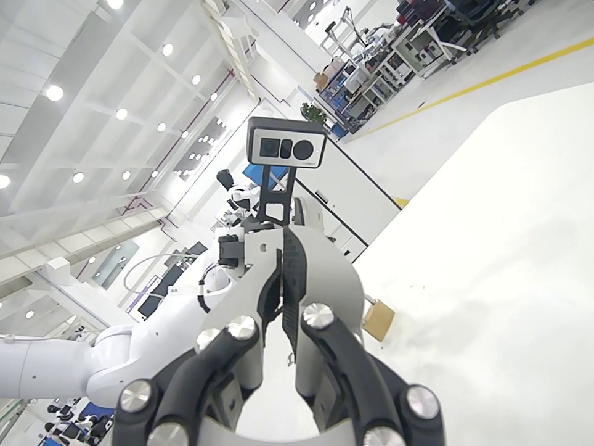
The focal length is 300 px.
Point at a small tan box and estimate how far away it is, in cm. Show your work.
Position in the image: (378, 318)
Edges: (371, 335), (385, 305)
Size in the image = √((385 - 371)² + (335 - 305)²) = 33 px
Real size ≈ 4.6 cm
Distance = focal length · real size / size in the image = 300 · 4.6 / 33 = 41.8 cm
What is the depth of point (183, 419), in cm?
6.8
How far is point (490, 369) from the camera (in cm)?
23.5
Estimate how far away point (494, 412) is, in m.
0.21
